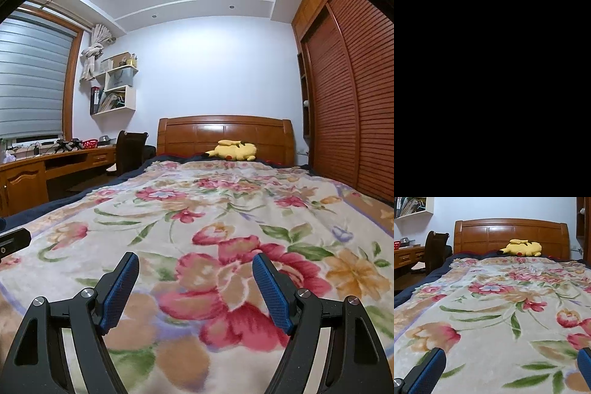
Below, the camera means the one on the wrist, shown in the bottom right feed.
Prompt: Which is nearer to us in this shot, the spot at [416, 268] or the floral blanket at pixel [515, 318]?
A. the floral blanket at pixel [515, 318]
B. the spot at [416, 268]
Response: A

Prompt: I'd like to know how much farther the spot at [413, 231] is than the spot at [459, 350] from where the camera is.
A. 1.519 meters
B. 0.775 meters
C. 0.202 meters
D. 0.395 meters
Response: A

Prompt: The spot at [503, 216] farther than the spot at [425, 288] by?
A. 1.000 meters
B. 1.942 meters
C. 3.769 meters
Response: A

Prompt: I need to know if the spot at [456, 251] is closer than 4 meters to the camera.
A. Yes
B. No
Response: A

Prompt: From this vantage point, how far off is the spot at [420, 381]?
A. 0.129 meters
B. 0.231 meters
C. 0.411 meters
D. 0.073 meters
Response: D

